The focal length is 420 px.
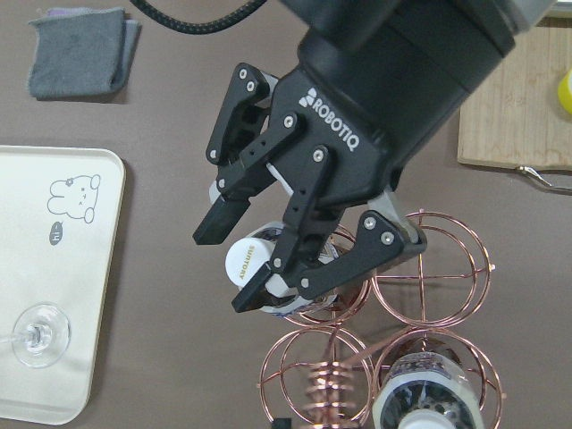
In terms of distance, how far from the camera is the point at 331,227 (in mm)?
210

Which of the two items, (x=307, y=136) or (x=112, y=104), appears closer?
(x=307, y=136)

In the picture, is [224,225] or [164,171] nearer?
[224,225]

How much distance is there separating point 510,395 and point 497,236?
157 millimetres

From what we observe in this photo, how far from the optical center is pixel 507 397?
40.3 centimetres

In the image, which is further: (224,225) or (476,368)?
(476,368)

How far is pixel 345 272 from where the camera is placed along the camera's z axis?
0.19 meters

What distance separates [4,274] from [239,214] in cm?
39.0

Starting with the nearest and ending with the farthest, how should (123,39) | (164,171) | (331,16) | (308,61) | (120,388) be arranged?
(331,16)
(308,61)
(120,388)
(164,171)
(123,39)

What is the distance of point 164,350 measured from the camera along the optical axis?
0.45 m

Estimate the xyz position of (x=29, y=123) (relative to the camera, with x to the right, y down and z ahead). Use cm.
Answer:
(-32.8, -11.9, 52.8)

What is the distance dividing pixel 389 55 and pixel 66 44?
520mm

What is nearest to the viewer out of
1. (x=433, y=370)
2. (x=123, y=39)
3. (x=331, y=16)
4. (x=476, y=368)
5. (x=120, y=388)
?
(x=331, y=16)

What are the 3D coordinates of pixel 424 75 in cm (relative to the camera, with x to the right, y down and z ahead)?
(5.6, -5.7, 16.7)

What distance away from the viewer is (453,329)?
1.380 feet

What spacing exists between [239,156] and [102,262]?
1.034 feet

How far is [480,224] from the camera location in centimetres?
44.0

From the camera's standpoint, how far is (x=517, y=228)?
1.425 feet

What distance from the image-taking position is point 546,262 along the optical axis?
1.392 feet

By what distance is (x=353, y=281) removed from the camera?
0.640 ft

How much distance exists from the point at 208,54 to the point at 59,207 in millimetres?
261

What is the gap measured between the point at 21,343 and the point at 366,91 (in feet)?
1.58

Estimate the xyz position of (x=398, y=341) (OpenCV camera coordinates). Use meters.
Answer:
(0.109, 0.122, 0.407)
